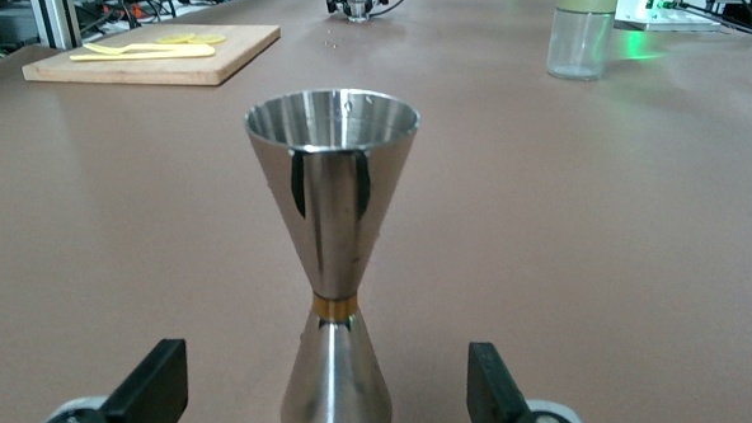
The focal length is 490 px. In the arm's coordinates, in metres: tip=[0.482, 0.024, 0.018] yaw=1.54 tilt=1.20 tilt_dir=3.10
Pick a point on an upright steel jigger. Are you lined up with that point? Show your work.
Upright steel jigger: pixel (333, 276)
Spot straight below the gripper: (329, 351)
Error right in the image ≈ 0.002 m
Error up in the image ≈ -0.008 m, after correcting for the viewing angle (in raw pixels, the point is above the landing spot)
Image right, in the arm's axes = (cos(yaw), sin(yaw)) = (cos(1.54), sin(1.54)) = (0.031, 1.000)
Image up, in the arm's axes = (-sin(yaw), cos(yaw)) = (-1.000, 0.031)
Move = error right * image right + error up * image up = 0.002 * (0.031, 1.000) + (-0.008) * (-1.000, 0.031) = (0.008, 0.002) m
Target = tip + move = (0.482, 0.024) + (0.008, 0.002) = (0.490, 0.026) m
Distance to move = sqrt(0.008^2 + 0.002^2) = 0.008 m
Lined up (within 0.02 m)? 0.008 < 0.02, so yes
